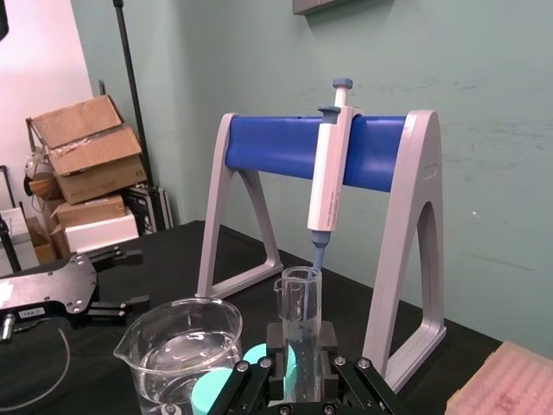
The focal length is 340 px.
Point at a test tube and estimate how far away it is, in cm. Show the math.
Pixel: (300, 306)
Edges: (283, 334), (318, 334)
Apparent size = 318 - 283 = 35 px
Actual size ~ 1.6 cm
Depth = focal length * actual size / apparent size = 340 * 1.6 / 35 = 15.5 cm
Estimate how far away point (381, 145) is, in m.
0.31
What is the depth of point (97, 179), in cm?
171.6
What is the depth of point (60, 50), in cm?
222.3
